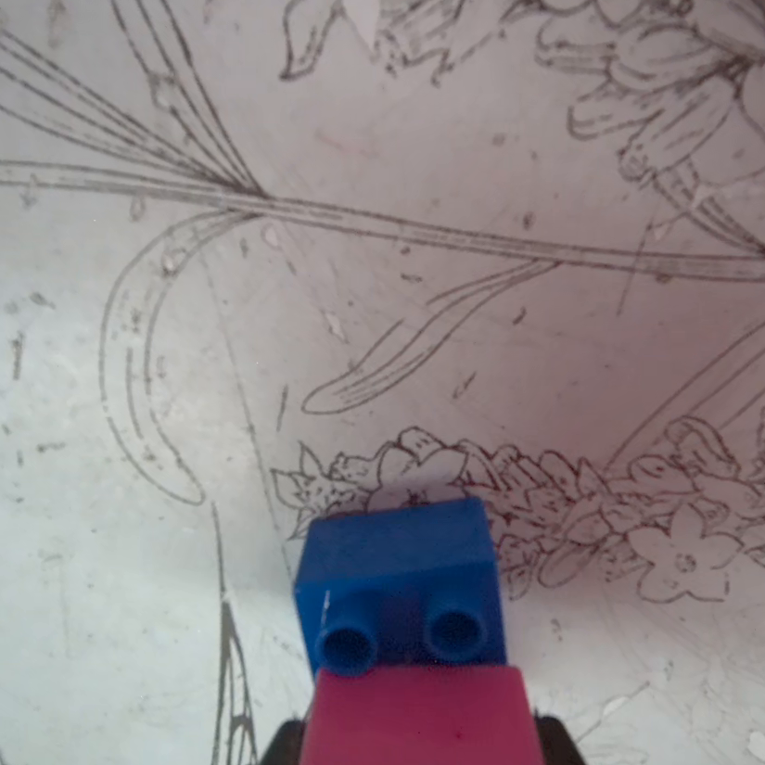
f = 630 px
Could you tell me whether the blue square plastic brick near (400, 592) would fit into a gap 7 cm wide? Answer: Yes
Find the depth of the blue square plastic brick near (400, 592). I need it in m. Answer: Depth: 0.092 m.
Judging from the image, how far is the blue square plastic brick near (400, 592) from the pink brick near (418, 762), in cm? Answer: Approximately 2.2 cm.
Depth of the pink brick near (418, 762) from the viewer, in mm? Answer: 78 mm.
